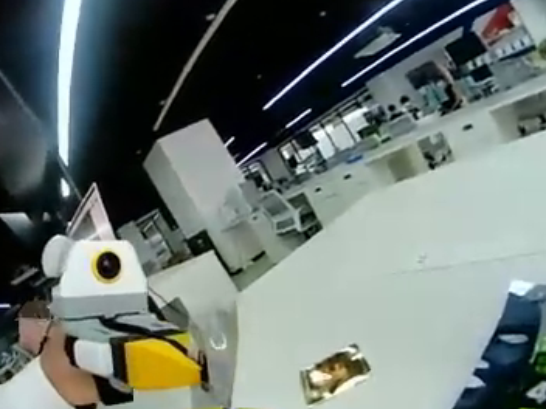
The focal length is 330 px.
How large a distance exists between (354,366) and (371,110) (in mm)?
5317

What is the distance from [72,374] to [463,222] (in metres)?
0.514

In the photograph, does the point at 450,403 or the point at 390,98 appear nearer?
the point at 450,403

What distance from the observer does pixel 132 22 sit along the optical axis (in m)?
2.265

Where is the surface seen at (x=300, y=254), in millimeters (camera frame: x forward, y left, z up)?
(775, -66, -119)

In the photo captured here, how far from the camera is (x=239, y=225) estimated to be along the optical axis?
4.241m

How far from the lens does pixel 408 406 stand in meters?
0.182

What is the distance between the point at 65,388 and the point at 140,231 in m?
5.503

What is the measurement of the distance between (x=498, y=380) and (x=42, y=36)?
2.657m

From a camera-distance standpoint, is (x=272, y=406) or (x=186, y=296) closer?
(x=272, y=406)

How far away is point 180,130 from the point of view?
15.625 feet

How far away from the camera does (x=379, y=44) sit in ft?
15.695

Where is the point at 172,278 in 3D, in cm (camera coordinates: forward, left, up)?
(196.9, 63.5, -46.1)

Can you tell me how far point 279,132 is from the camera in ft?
17.894

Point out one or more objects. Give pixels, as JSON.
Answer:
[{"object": "sachet", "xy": [222, 333]}]

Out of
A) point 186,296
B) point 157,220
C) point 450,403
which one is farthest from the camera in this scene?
point 157,220

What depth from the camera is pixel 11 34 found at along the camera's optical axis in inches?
56.36

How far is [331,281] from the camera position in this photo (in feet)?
1.671
